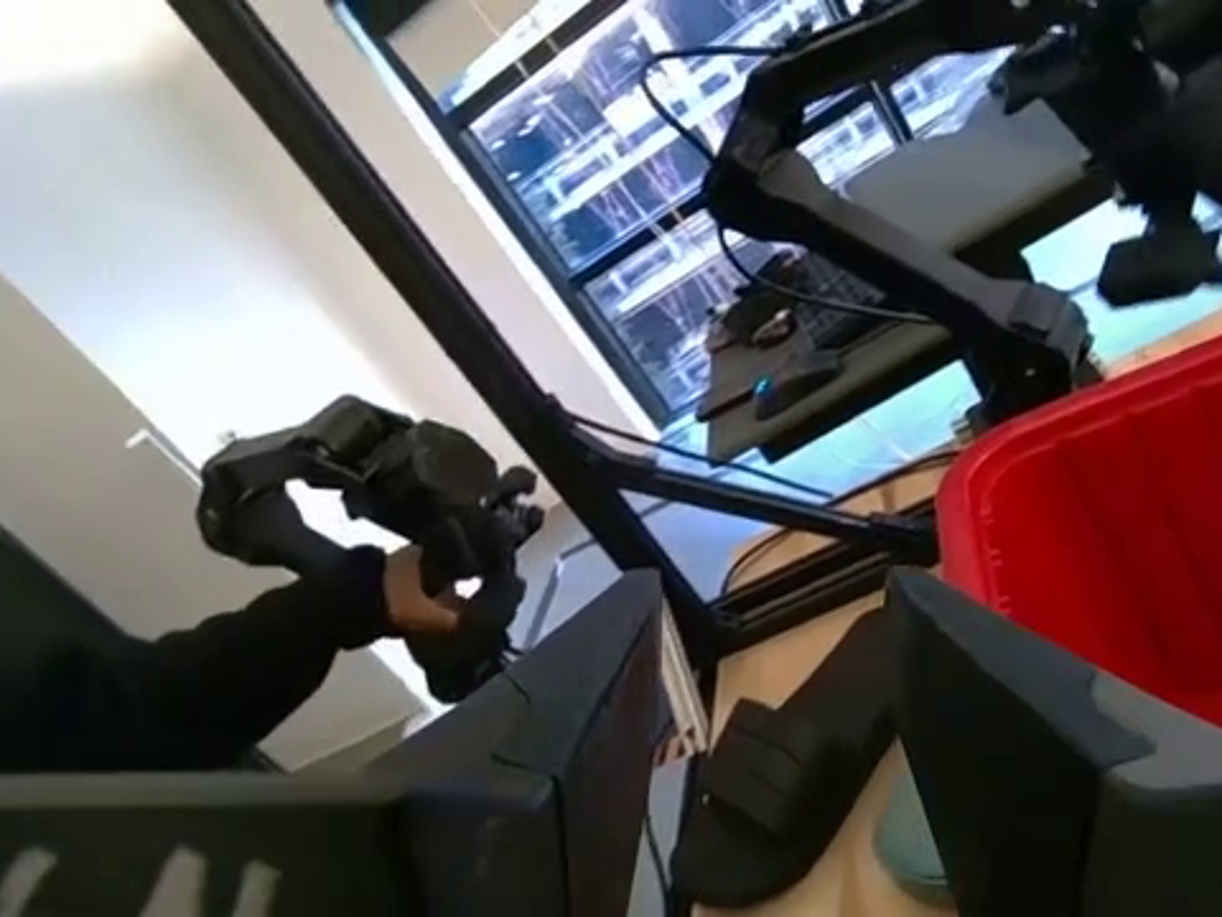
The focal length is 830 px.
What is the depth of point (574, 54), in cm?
330.9
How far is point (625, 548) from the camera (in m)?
0.734
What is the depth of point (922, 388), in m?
0.983
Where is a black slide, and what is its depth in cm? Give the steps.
Pixel: (787, 765)
Opposite edges: (729, 720), (855, 797)
Size in pixels = √((855 − 729)² + (797 − 720)²) = 148 px
Actual size ≈ 10.5 cm
Depth = focal length × actual size / size in pixels = 830 × 10.5 / 148 = 58.9 cm
